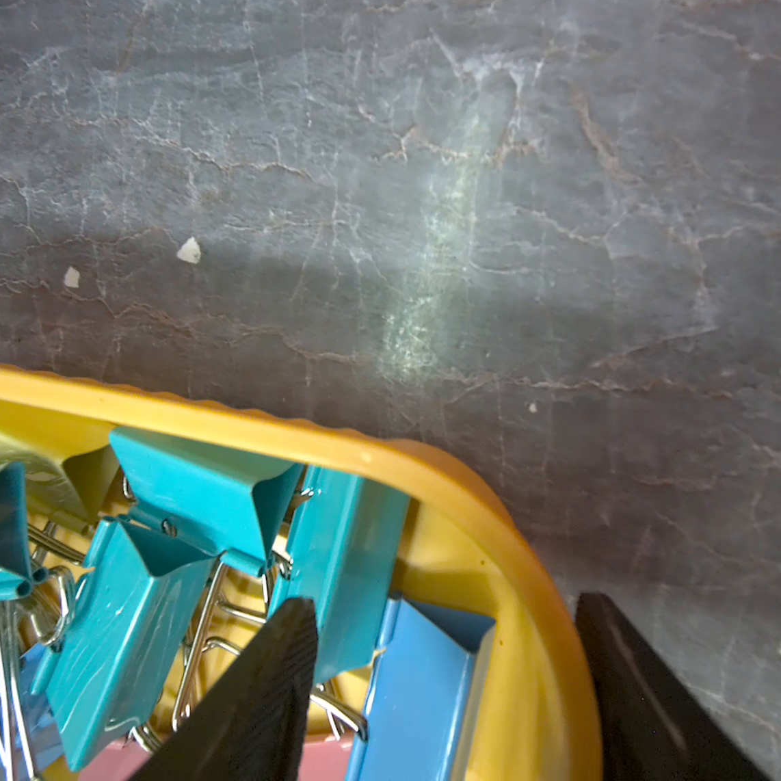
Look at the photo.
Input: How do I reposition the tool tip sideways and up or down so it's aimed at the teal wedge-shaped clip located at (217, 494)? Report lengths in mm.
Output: Left 62 mm and up 2 mm
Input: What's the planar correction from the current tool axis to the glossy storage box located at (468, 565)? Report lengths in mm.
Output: Right 8 mm and down 25 mm
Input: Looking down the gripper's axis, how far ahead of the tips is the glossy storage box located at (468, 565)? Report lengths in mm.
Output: 37 mm
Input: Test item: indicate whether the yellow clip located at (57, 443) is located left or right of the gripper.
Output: Left
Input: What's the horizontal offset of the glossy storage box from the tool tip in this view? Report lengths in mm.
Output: Right 8 mm
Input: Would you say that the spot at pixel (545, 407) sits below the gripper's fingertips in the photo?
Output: No
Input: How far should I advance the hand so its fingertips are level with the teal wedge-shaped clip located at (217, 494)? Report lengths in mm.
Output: 35 mm
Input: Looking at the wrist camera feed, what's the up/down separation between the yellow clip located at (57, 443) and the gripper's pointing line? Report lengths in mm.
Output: Up 6 mm
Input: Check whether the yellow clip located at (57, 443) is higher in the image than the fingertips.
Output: Yes
